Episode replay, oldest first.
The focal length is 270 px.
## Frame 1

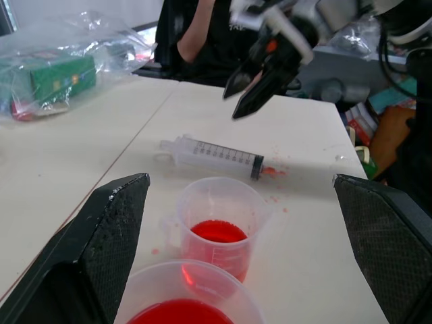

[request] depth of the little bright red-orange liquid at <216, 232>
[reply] It's 0.269 m away.
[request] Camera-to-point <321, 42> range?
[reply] That's 0.290 m.
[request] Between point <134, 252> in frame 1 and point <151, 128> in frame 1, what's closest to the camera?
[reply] I'd say point <134, 252> in frame 1.
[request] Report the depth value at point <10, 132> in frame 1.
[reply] Looks like 0.450 m.
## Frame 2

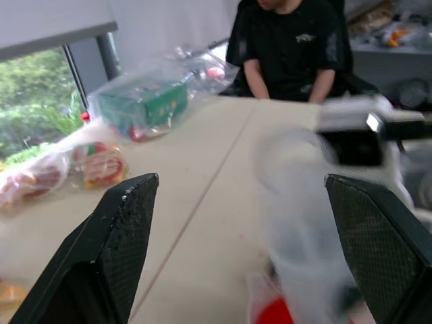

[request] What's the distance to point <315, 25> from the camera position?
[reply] 0.999 m, roughly.
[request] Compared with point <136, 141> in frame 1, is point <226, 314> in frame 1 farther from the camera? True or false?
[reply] False
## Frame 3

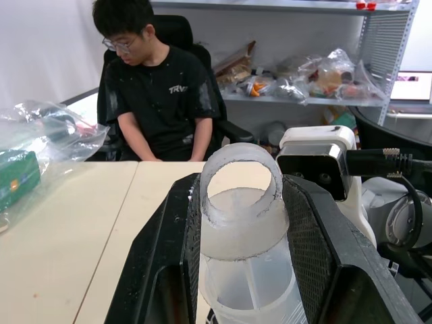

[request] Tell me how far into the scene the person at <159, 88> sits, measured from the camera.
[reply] Depth: 1.012 m.
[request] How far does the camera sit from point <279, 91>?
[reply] It's roughly 1.387 m from the lens.
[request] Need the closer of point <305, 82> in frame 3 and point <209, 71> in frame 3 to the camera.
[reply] Point <209, 71> in frame 3 is nearer.
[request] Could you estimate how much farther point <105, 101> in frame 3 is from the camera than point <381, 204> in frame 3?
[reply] Just about 0.865 m.
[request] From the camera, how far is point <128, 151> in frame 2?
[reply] That's 0.565 m.
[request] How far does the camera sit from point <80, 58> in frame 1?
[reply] 0.529 m or so.
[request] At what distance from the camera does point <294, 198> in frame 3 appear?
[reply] Roughly 0.087 m.
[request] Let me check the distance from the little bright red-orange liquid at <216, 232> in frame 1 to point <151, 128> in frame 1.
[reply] The distance is about 0.286 m.
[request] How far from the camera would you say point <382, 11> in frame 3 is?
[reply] 1.317 m, roughly.
